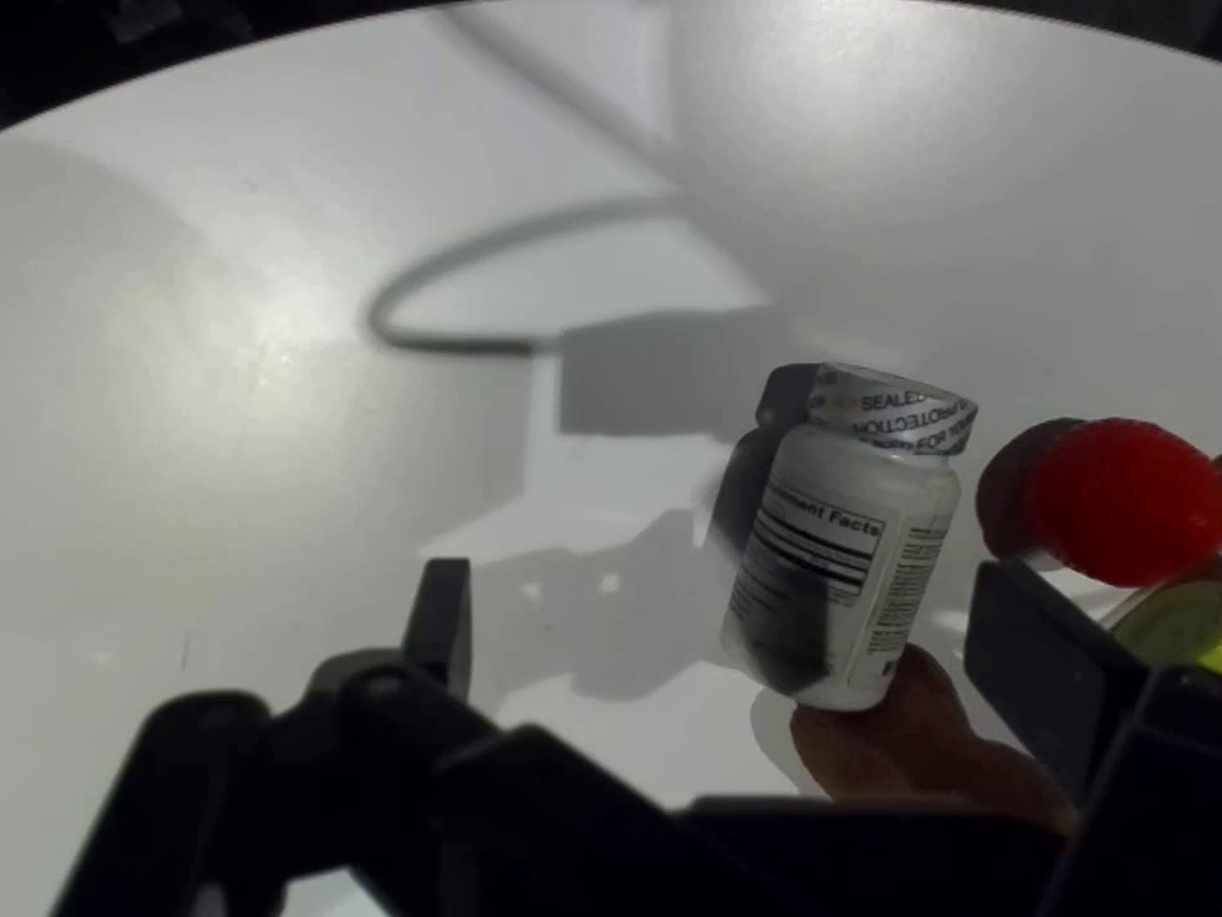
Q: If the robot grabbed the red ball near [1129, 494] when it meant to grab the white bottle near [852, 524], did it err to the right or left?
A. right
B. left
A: A
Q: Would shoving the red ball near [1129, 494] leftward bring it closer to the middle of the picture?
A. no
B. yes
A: B
